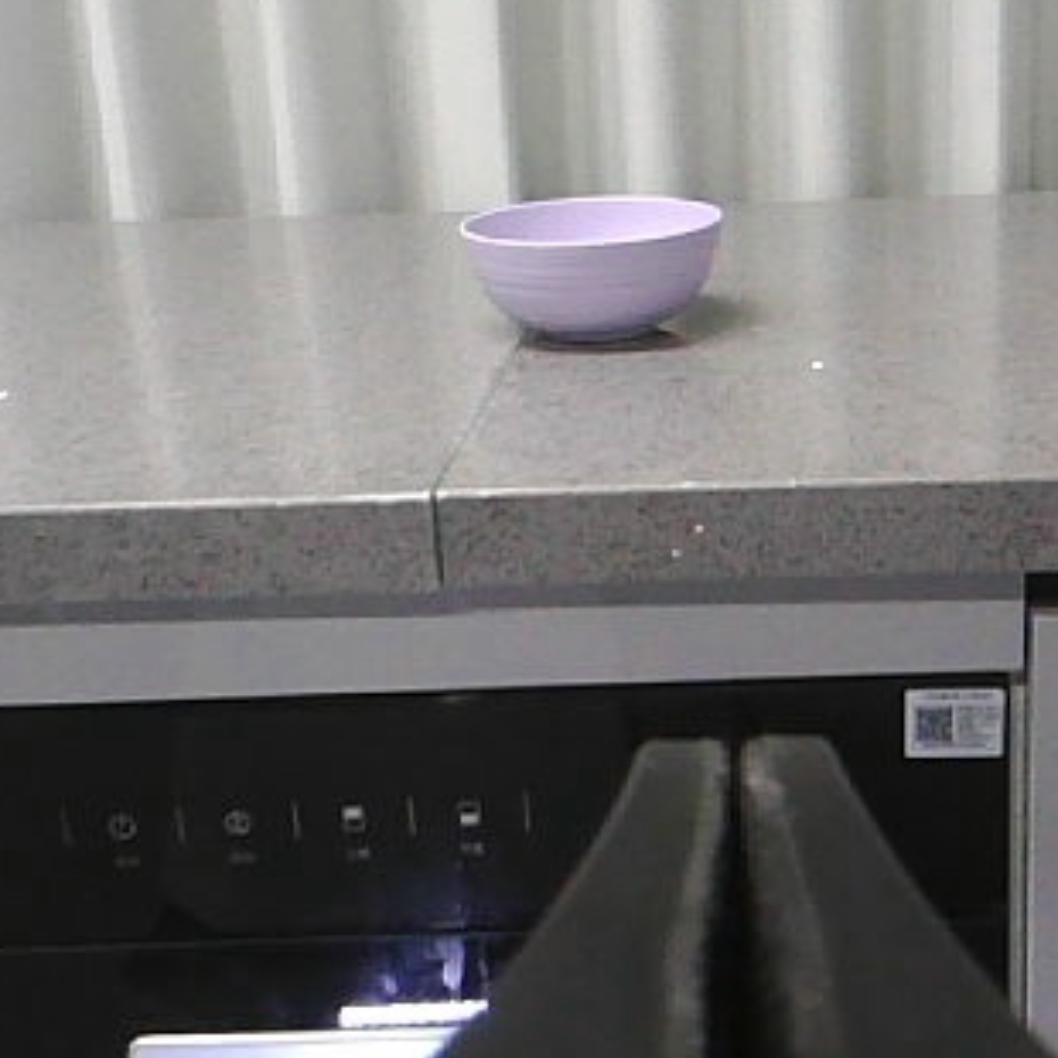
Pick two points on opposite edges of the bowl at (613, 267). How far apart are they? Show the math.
Physical size ≈ 11.3 cm
Opposite edges: (476, 267), (708, 267)
Size in the image = 708 − 476 = 232 px
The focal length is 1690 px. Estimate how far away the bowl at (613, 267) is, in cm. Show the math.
Distance from the camera = focal length × physical size ÷ size in the image = 1690 × 11.3 ÷ 232 = 82.3 cm
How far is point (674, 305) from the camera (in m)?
0.84
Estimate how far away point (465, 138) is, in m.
1.25
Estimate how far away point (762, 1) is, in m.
1.23
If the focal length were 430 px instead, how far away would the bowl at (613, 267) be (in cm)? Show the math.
Distance from the camera = focal length × physical size ÷ size in the image = 430 × 11.3 ÷ 232 = 20.9 cm
